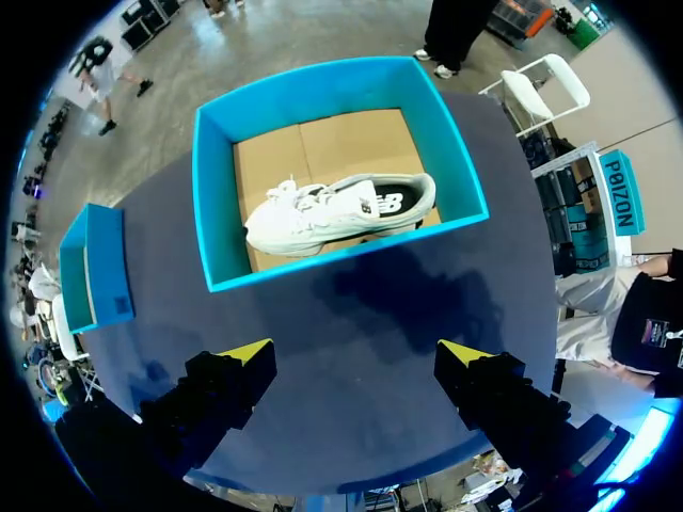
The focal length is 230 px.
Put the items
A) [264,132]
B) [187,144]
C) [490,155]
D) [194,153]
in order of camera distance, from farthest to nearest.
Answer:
1. [187,144]
2. [490,155]
3. [264,132]
4. [194,153]

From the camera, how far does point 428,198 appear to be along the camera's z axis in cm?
27.2

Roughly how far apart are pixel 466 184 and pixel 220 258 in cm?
35.8

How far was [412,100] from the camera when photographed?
323 millimetres

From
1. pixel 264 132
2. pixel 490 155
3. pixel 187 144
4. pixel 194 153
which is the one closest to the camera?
pixel 194 153

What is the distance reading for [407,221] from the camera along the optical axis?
0.298 meters

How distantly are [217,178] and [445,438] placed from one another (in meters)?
0.728

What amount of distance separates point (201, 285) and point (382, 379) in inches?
15.77

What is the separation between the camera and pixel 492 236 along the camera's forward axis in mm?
400

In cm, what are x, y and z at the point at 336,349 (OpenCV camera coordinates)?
(-3.6, 15.6, 38.2)

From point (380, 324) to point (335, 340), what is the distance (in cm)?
8.5

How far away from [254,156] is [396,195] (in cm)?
28.1

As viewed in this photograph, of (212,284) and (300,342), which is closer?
(212,284)

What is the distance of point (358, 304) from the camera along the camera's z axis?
38.4 centimetres

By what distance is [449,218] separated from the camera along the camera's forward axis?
355mm

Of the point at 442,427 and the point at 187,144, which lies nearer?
the point at 442,427

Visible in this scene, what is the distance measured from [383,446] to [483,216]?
511mm

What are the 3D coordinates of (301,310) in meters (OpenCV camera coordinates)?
(-0.097, 0.085, 0.379)

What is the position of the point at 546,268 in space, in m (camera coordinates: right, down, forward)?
(0.473, 0.015, 0.410)

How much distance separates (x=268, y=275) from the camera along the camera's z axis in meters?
0.238

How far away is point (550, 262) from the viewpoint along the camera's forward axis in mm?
411

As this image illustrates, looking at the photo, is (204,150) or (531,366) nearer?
(204,150)

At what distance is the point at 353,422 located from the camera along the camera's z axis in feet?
1.254
